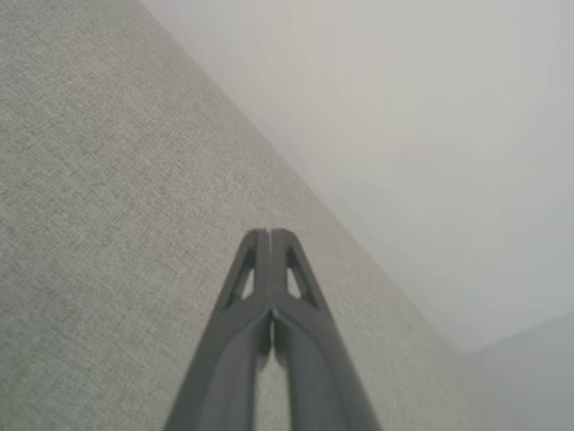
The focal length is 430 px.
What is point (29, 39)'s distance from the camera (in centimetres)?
24.7

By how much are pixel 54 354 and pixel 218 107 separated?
10.98 inches

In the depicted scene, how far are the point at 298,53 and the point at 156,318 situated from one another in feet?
1.577

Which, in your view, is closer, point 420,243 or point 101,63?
point 101,63

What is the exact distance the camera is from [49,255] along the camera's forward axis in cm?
18.7

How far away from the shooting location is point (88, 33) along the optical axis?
0.297m

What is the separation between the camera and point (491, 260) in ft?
2.485

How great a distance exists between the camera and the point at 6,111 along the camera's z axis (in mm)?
207

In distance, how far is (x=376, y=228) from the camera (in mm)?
748

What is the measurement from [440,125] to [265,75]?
0.268 meters

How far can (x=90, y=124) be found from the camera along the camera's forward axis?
0.807ft

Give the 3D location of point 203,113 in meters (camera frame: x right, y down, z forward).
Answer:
(-0.072, -0.088, 0.363)

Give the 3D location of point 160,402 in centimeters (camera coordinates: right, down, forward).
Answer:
(-5.5, 8.1, 19.7)

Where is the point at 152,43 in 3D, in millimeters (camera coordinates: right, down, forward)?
(-120, -153, 369)

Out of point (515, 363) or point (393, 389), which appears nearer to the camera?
point (393, 389)

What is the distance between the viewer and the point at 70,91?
0.248 m

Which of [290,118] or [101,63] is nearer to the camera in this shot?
[101,63]

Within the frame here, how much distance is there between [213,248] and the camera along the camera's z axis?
0.271m

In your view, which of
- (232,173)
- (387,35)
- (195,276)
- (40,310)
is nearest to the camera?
(40,310)

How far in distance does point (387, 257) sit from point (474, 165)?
0.716 ft

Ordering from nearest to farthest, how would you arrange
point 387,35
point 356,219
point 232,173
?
point 232,173 < point 387,35 < point 356,219

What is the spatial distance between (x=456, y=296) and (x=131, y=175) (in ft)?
2.330

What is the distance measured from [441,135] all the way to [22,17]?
554 mm
